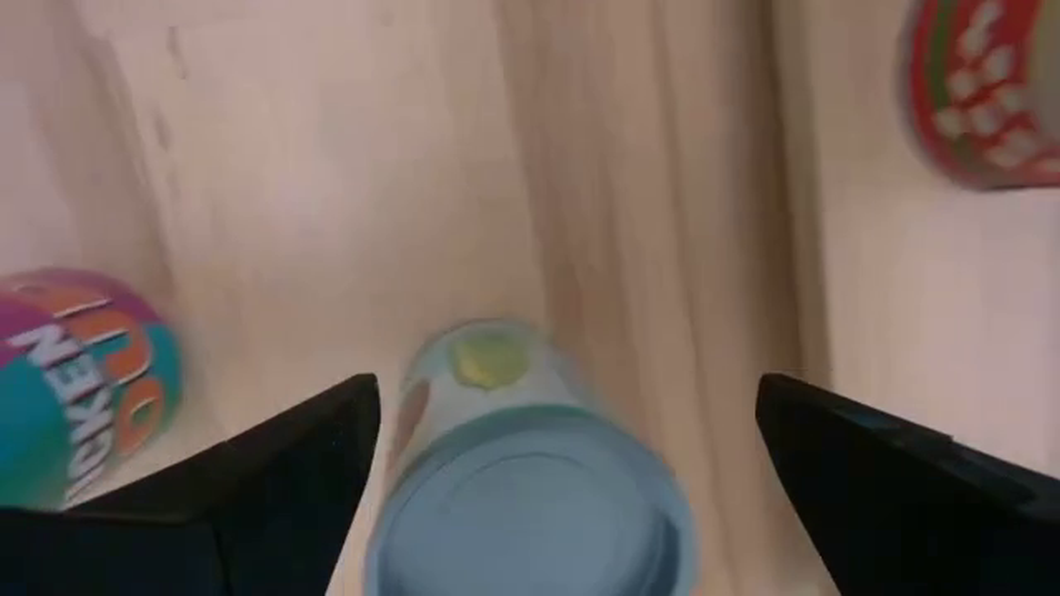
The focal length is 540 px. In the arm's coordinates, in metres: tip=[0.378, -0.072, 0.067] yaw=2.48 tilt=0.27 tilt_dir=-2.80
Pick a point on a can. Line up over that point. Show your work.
Can: pixel (90, 356)
Where the gripper would land: (581, 391)
Gap right in the image ~ -0.115 m
Gap up in the image ~ 0.002 m
Image right, in the arm's axes = (cos(yaw), sin(yaw)) = (cos(2.48), sin(2.48)) = (-0.789, 0.614)
Image up, in the arm's axes = (-sin(yaw), cos(yaw)) = (-0.614, -0.789)
Move = gap right * image right + gap up * image up = -0.115 * (-0.789, 0.614) + 0.002 * (-0.614, -0.789) = (0.090, -0.072) m
Target = tip + move = (0.378, -0.072) + (0.090, -0.072) = (0.468, -0.144) m
Distance to move = sqrt(0.090**2 + (-0.072)**2) = 0.115 m
Lined up before moving (within 0.02 m)? 0.115 >= 0.02, so no
